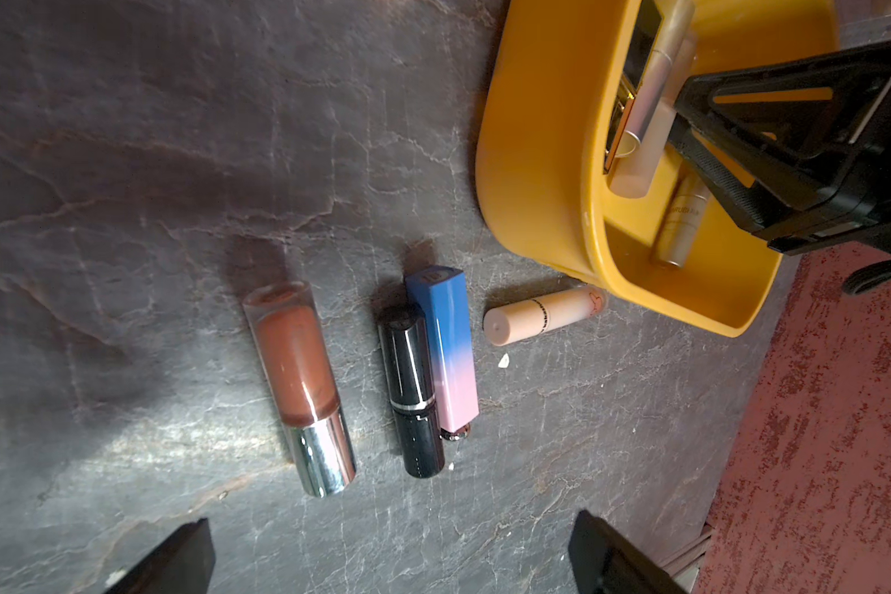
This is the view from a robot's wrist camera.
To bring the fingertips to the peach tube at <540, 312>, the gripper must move 78 millimeters right, 2 millimeters up and 119 millimeters forward.
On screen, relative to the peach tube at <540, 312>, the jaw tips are lower.
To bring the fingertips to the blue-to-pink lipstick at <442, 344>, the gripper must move 22 millimeters right, 7 millimeters up and 78 millimeters forward.
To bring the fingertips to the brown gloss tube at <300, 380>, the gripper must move 31 millimeters left, 14 millimeters up and 44 millimeters forward.
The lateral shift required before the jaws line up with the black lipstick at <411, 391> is 8 millimeters right.
